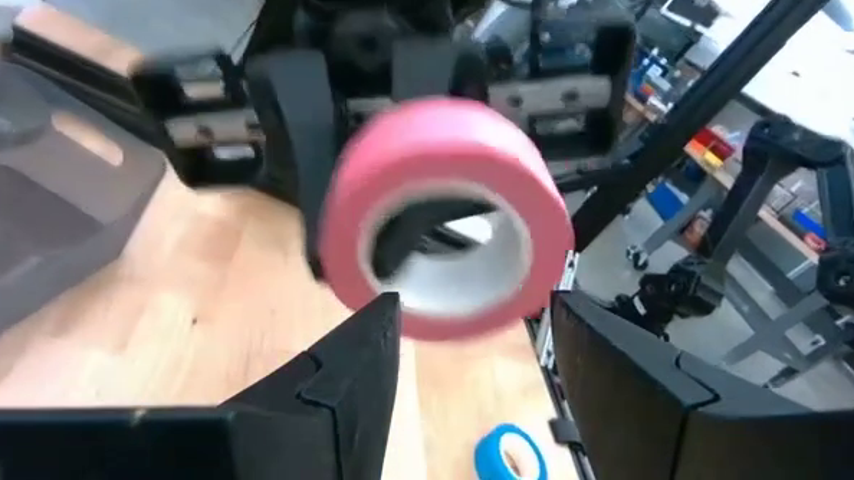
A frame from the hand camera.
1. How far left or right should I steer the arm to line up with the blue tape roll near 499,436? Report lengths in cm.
Right: 4.9cm
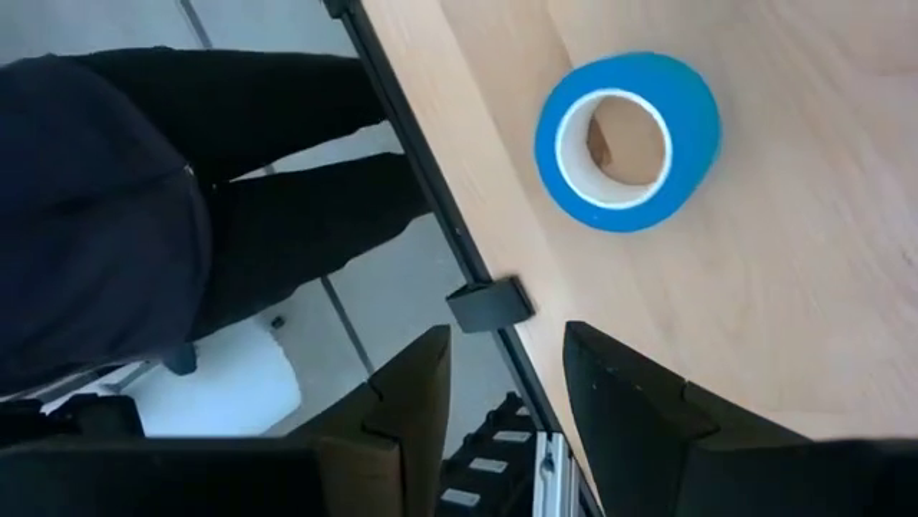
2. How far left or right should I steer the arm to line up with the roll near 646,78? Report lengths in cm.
Right: 4.7cm
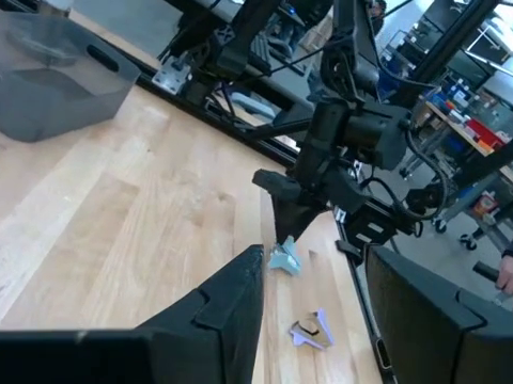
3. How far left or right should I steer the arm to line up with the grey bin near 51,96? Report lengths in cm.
Left: 25.7cm
